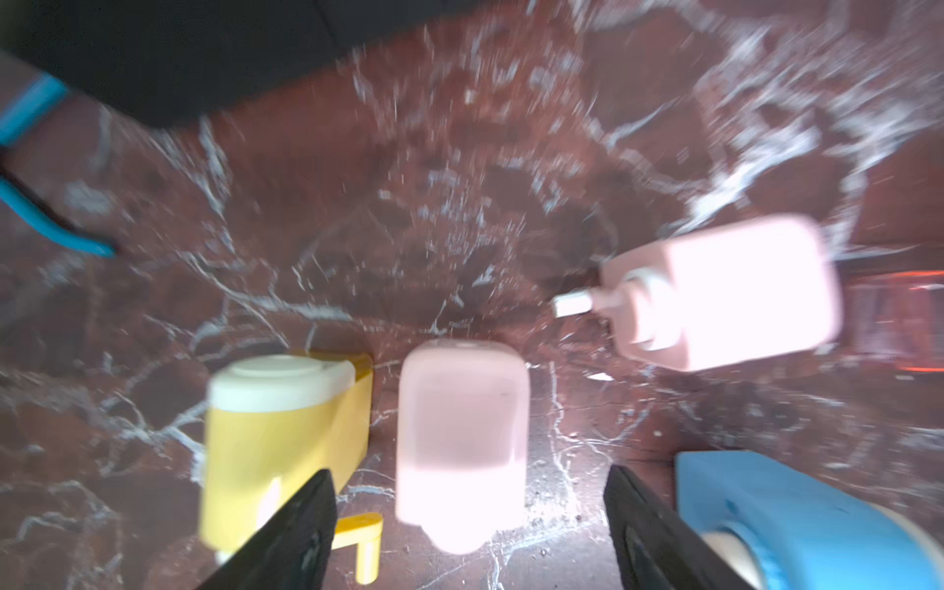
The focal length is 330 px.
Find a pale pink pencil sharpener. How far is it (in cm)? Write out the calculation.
Location: (463, 379)
Opposite edges: (397, 444), (526, 450)
Size in pixels = √((526 - 397)² + (450 - 444)²) = 129 px
True size ≈ 5.1 cm
Distance = focal length · true size / size in pixels = 330 · 5.1 / 129 = 13.0 cm
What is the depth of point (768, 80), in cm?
21.8
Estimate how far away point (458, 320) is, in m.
0.210
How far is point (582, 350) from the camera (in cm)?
20.9
